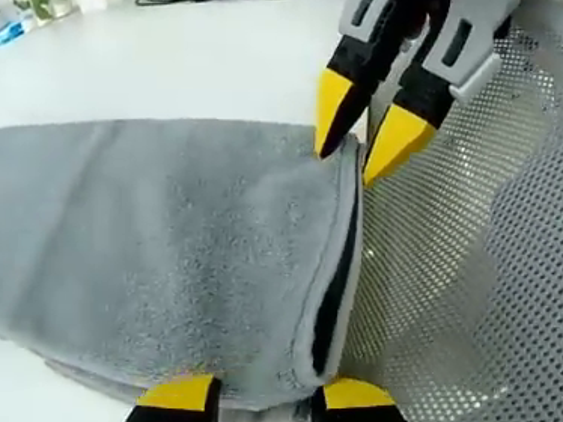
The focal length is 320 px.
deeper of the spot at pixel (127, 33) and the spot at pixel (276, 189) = The spot at pixel (127, 33)
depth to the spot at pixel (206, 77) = 297 millimetres
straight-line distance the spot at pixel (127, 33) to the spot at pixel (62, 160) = 314 millimetres
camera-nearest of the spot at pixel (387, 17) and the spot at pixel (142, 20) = The spot at pixel (387, 17)
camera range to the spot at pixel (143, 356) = 124 millimetres
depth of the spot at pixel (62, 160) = 201 millimetres
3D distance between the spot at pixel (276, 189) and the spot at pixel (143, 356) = 114 millimetres
